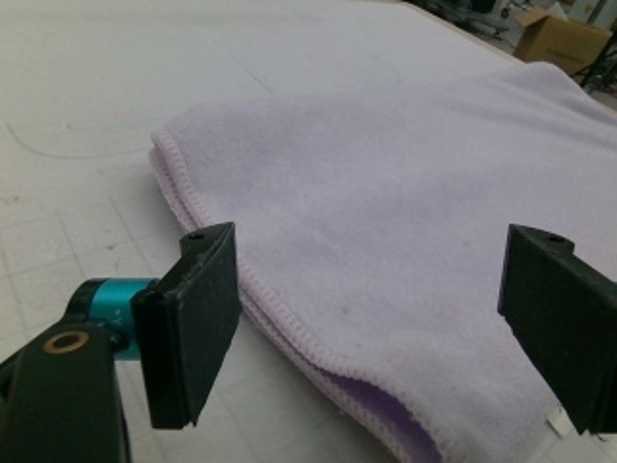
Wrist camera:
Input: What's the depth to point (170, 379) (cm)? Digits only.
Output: 7
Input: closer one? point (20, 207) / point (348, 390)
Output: point (348, 390)
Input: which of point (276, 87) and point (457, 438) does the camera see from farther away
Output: point (276, 87)
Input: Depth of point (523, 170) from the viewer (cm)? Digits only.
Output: 25
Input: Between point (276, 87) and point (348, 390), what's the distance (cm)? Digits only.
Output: 22
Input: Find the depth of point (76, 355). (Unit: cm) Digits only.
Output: 6
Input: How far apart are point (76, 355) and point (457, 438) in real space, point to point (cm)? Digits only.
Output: 8
